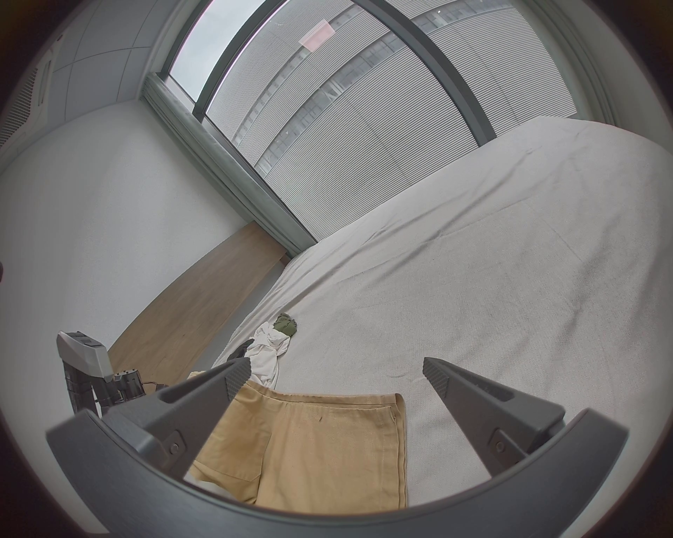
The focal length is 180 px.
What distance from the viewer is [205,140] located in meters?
0.988

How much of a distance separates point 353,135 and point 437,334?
114.6 cm

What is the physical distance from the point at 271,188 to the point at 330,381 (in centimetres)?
140.1

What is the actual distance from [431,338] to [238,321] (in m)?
1.112

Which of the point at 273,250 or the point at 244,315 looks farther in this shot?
the point at 273,250

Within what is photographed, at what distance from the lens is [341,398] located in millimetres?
237

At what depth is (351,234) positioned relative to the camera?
36.58 inches

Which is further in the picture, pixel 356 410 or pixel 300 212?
pixel 300 212

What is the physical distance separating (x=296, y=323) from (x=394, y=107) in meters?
1.196

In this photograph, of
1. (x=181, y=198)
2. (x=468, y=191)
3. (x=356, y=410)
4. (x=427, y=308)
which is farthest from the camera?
(x=181, y=198)

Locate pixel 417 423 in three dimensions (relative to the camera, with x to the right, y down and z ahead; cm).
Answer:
(9.3, 17.5, 15.8)

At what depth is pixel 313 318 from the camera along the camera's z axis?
1.694 feet

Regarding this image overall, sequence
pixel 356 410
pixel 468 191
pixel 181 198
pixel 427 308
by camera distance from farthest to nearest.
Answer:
pixel 181 198, pixel 468 191, pixel 427 308, pixel 356 410

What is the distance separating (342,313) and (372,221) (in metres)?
0.564

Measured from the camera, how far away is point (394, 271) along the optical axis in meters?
0.420

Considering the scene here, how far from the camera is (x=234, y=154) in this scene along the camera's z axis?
1.154m

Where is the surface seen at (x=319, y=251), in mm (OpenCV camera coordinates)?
(-104, -112, 1097)

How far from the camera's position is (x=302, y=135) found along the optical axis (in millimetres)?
1011

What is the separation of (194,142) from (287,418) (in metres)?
1.786

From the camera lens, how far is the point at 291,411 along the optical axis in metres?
0.261

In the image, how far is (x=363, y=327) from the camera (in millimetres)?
352

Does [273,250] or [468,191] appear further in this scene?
[273,250]

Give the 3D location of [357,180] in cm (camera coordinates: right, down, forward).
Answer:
(13.4, -57.9, 109.8)
